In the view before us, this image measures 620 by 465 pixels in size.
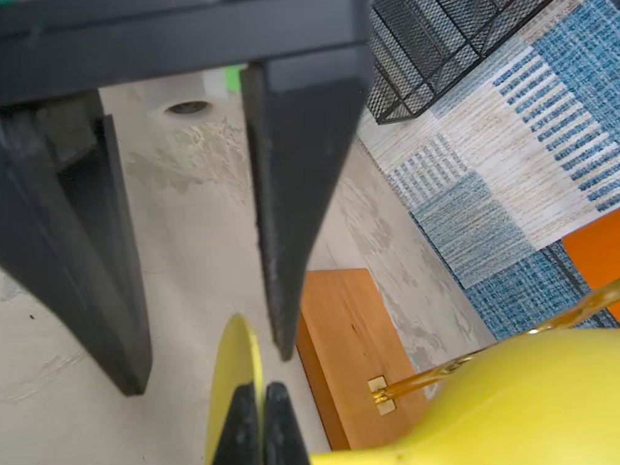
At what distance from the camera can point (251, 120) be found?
73mm

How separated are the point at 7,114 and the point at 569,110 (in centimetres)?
64.1

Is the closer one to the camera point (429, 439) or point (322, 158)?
point (322, 158)

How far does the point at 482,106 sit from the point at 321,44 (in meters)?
0.613

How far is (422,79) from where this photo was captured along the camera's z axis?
2.025ft

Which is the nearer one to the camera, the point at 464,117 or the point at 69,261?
the point at 69,261

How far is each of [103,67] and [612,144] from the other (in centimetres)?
63.8

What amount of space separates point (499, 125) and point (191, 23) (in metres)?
0.625

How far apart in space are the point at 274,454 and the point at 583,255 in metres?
0.349

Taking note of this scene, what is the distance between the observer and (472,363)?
153 millimetres

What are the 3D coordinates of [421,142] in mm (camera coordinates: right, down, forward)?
(169, -133, 658)

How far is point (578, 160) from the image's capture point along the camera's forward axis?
0.572 m

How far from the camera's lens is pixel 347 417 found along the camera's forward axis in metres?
0.335

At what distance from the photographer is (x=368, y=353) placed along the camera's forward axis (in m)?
0.390

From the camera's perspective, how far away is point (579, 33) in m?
0.535

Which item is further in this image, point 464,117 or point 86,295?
point 464,117

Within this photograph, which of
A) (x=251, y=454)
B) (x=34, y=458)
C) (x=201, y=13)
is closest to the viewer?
(x=201, y=13)

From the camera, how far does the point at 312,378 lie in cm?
34.7

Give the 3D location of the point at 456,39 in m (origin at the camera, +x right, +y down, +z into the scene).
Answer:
(0.203, -0.256, 0.590)

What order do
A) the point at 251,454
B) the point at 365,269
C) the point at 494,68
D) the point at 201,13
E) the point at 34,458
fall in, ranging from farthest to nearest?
the point at 494,68
the point at 365,269
the point at 34,458
the point at 251,454
the point at 201,13

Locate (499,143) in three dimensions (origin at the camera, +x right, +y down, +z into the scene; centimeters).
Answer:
(26.0, -12.0, 61.0)

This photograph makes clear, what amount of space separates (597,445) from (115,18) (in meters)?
0.147

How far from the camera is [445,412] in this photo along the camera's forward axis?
0.139 m
